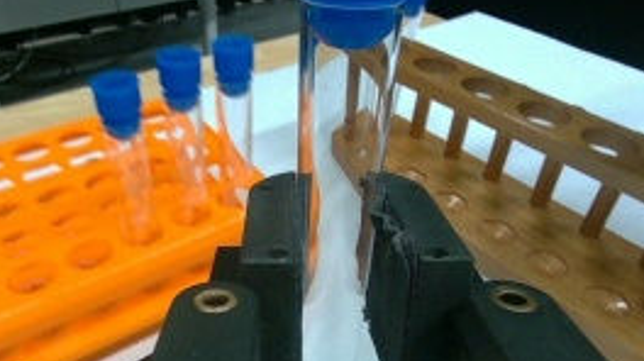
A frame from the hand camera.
1. If the picture were mirrored vertically, on which side of the blue cap at x=115, y=84 would the blue-capped test tube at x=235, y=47 show up, right or left?
Right.
2. Would pushing the blue cap at x=115, y=84 to the right, as seen from the camera, move it toward the blue-capped test tube?
Yes.
